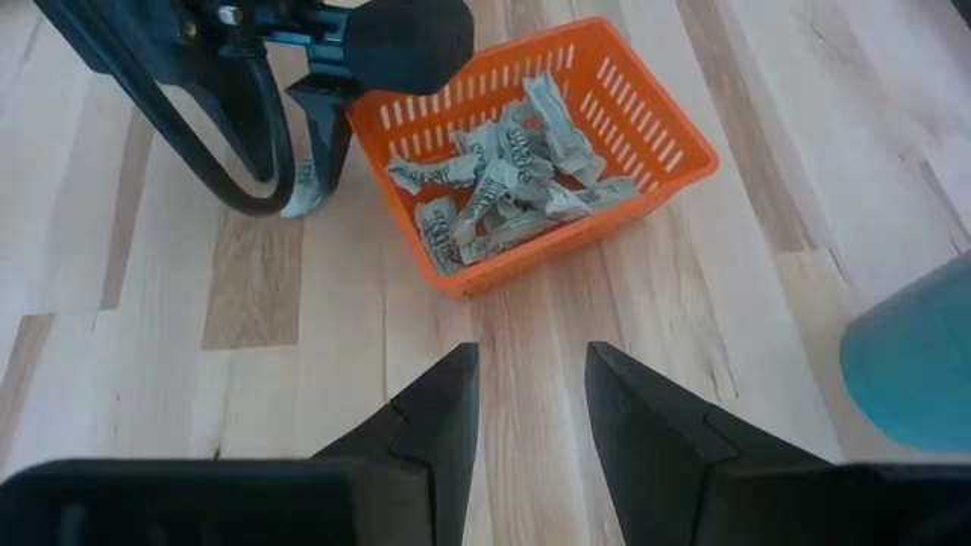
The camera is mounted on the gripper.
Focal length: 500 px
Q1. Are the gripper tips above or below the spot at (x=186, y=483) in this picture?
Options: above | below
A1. above

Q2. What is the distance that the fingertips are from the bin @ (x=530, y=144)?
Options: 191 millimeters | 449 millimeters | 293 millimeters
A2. 191 millimeters

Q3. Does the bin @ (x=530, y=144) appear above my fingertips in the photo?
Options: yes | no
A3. yes

